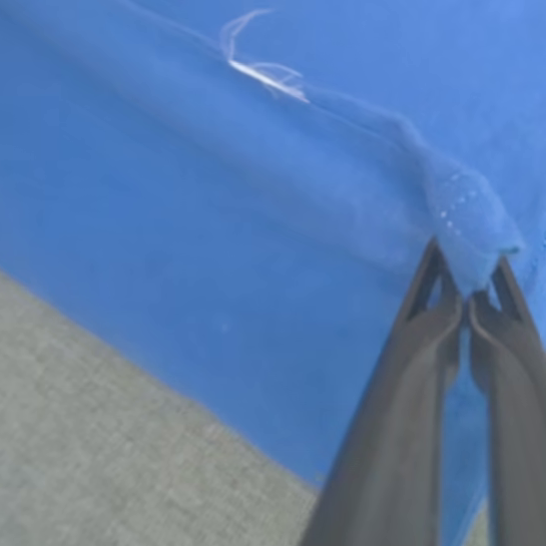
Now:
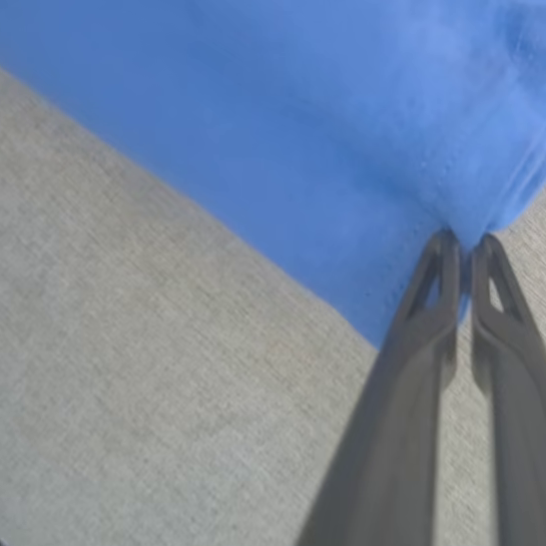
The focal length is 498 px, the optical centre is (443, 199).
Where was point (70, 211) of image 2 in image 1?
out of view
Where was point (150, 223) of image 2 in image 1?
[99, 419]
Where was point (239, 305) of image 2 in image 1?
[234, 519]
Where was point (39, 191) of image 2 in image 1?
out of view
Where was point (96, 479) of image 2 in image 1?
out of view
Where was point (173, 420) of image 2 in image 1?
out of view
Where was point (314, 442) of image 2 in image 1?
out of view
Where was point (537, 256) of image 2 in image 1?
out of view
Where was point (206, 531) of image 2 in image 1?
out of view
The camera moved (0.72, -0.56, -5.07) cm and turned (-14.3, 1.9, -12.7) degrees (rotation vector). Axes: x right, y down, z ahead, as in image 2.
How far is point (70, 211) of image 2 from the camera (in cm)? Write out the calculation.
Same point in image 1: out of view, so can't triangulate
Depth by eye ~ 18.3 cm
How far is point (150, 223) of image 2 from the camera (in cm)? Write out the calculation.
Same point in image 1: (99, 419)
Lens distortion: too large to triangulate
Depth by eye ~ 18.4 cm
